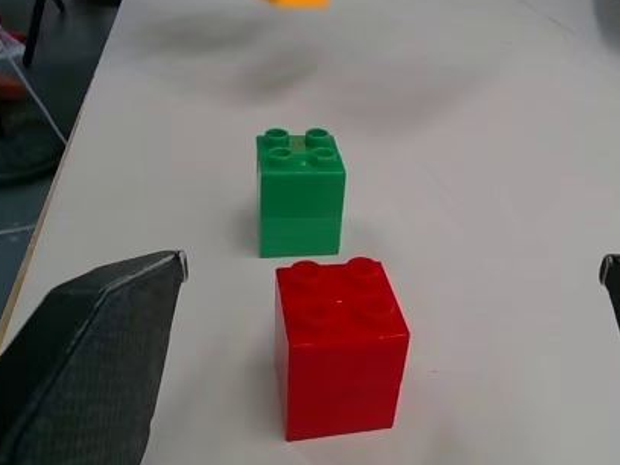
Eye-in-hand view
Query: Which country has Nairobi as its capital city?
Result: Nairobi is the capital city of Kenya.
Query: Any idea how far the spot at (433, 385) is from the red cube near (338, 344)? Round it. Tell me briefly.
Result: Estimated: 5 cm.
Query: Find the depth of the red cube near (338, 344). Round it. Answer in a sentence.
Result: That's 15 cm.
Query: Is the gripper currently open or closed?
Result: The gripper is open.
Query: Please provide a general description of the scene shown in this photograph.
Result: The photograph shows a pale tabletop on which a red toy building block and a green one stand, with part of an orange-yellow object visible at the top edge. Dark gripper fingers appear at the left and right sides of the view. A darker floor area can be seen beyond the table's edge at the upper left.
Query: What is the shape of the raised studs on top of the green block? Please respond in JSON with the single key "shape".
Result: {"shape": "round"}
